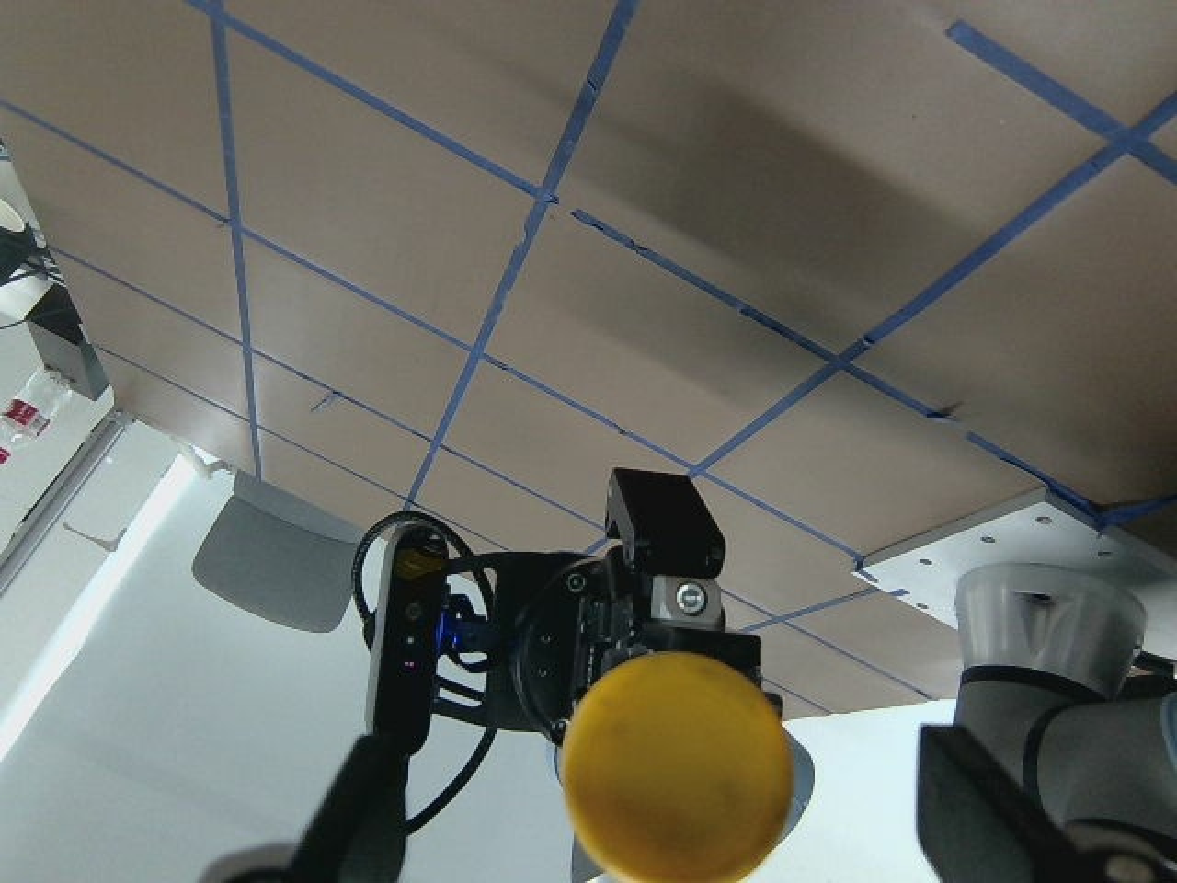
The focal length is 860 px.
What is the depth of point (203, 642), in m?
2.12
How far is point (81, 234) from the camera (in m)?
0.87
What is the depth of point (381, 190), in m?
0.64
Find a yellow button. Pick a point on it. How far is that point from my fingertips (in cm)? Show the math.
Where the fingertips would meet: pixel (656, 752), depth: about 16.0 cm
Yellow button: pixel (675, 762), depth: about 23.9 cm
Forward = object depth - fingertip depth = 23.9 - 16.0 = 7.9 cm
Right of the fingertips: about 1.2 cm
Down from the fingertips: about 3.1 cm
Straight-line distance = sqrt(forward^2 + right^2 + down^2) = sqrt(7.9^2 + 1.2^2 + 3.1^2) = 8.6 cm
